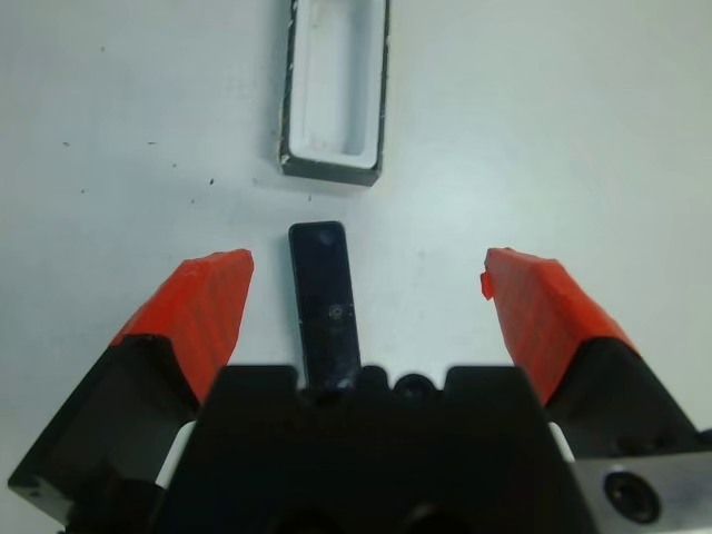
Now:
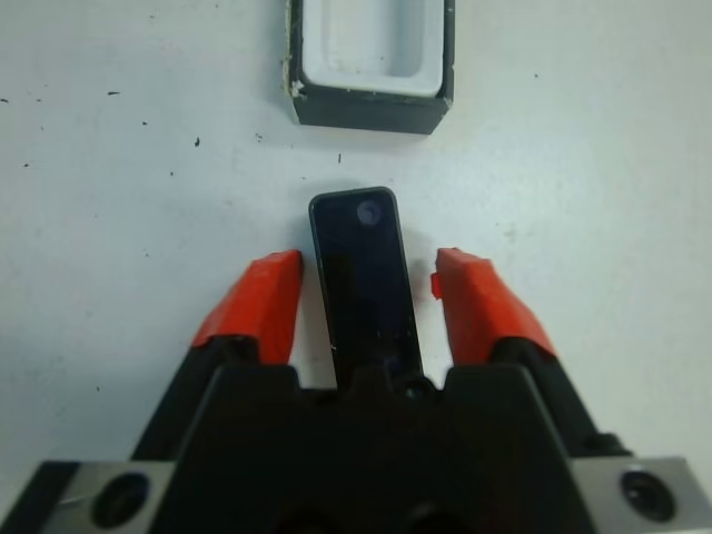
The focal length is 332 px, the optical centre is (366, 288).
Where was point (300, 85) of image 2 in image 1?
[287, 157]
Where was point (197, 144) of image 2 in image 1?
[211, 183]
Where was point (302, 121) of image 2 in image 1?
[285, 173]
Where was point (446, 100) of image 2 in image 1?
[378, 172]
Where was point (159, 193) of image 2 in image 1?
[182, 214]
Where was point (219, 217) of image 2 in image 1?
[224, 233]
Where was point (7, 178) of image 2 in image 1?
[67, 196]
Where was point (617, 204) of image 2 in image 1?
[491, 239]
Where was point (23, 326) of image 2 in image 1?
[74, 303]
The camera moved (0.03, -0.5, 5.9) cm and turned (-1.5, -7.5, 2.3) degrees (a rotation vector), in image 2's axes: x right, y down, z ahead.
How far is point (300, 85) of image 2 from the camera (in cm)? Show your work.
In image 1: (287, 157)
Lens distortion: small
Without the rotation = (287, 157) rotated by (1.5, 7.5, -2.3) degrees = (326, 152)
Shift in y = 152 − 85 = 67 px
Pixels from centre = 152 − 288 = -136 px
Depth = (focal length × move down − pixels from centre × move ahead) ÷ shift = (332 × (-0.5) − (-136) × 5.9) ÷ 67 = (-166 − (-802.4)) ÷ 67 = 636.4 ÷ 67 = 9.5 cm
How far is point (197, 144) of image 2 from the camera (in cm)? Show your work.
In image 1: (211, 183)
Lens distortion: small
Without the rotation = (211, 183) rotated by (1.5, 7.5, -2.3) degrees = (256, 184)
Shift in x = 256 − 197 = 59 px
Pixels from centre = 256 − 366 = -110 px
Depth = (focal length × move right − pixels from centre × move ahead) ÷ shift = (332 × 0.03 − (-110) × 5.9) ÷ 59 = (9.96 − (-649)) ÷ 59 = 658.96 ÷ 59 = 11.2 cm
